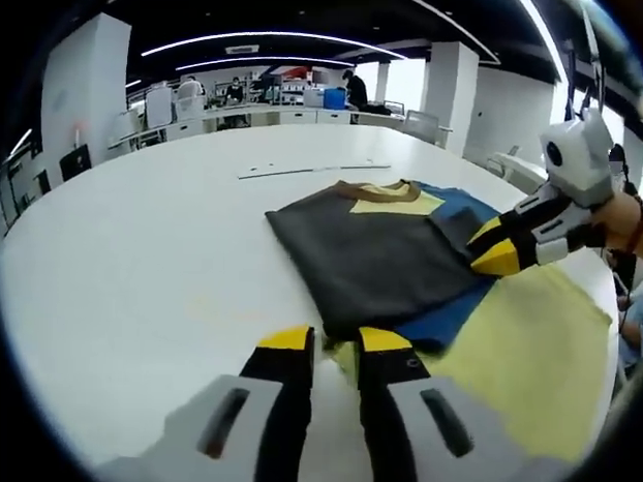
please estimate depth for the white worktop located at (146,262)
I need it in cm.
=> 16.1 centimetres
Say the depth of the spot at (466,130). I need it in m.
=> 3.403 metres
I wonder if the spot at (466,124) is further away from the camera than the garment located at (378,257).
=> Yes
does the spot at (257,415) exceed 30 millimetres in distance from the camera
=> Yes
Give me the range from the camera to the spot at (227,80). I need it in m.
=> 4.528 metres
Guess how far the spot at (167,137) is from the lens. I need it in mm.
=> 1495 millimetres
